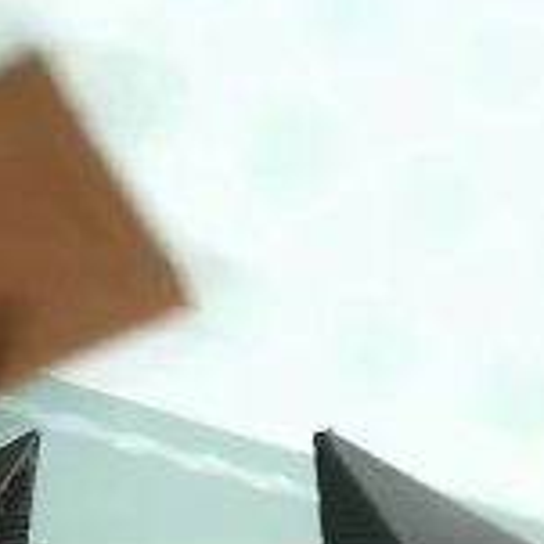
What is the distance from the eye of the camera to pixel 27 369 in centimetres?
39.1

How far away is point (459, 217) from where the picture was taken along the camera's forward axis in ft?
1.445

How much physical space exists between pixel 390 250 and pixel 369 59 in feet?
0.321

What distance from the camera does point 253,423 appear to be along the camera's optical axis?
0.412m

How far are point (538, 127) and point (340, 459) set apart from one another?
0.321 meters

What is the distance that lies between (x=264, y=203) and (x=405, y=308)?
0.089 m

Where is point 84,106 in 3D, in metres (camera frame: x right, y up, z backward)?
(-0.092, 0.082, -0.400)

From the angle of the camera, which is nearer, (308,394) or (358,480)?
(358,480)

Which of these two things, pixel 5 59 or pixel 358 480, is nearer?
pixel 358 480

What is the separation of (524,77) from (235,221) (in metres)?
0.169

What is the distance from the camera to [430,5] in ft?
1.444

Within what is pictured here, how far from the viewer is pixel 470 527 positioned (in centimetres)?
14.4

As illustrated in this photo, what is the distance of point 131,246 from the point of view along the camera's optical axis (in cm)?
40.1

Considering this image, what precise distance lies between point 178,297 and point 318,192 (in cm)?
8.9

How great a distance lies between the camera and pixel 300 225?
0.422m

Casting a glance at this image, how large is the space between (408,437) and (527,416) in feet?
0.208

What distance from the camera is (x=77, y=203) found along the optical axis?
39.6cm

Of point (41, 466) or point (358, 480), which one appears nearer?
point (358, 480)

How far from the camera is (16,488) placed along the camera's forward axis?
0.164 meters

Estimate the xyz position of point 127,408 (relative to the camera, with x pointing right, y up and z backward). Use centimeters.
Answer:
(-7.0, -6.7, -39.9)

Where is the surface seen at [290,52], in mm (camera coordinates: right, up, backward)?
(9, 111, -424)
